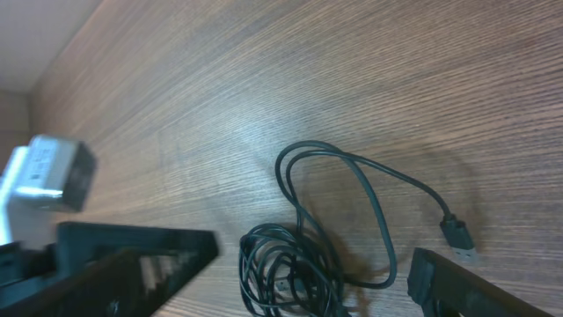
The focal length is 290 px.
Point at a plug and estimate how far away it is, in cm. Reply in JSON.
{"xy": [452, 225], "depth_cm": 17.1}
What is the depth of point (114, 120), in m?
0.473
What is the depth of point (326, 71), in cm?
24.2
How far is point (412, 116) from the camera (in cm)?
20.1
